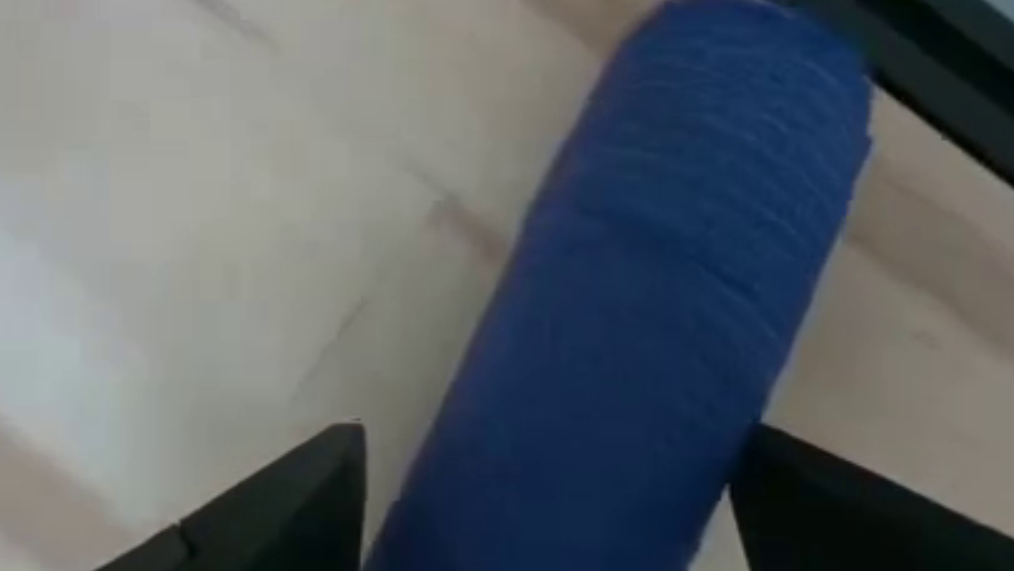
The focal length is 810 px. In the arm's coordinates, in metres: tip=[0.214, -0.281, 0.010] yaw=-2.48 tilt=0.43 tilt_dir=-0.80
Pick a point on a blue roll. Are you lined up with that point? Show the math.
Blue roll: pixel (619, 384)
Where the gripper would land: (560, 459)
Offset right in the image ≈ 0.007 m
Offset up in the image ≈ 0.010 m
Image right, in the arm's axes = (cos(yaw), sin(yaw)) = (cos(-2.48), sin(-2.48)) = (-0.789, -0.614)
Image up, in the arm's axes = (-sin(yaw), cos(yaw)) = (0.614, -0.789)
Move = offset right × image right + offset up × image up = 0.007 × (-0.789, -0.614) + 0.010 × (0.614, -0.789) = (0.001, -0.012) m
Goal = tip + move = (0.214, -0.281) + (0.001, -0.012) = (0.215, -0.293) m
Distance to move = √(0.001² + (-0.012)²) = 0.012 m
Lined up (within 0.02 m)? 0.012 < 0.02, so yes
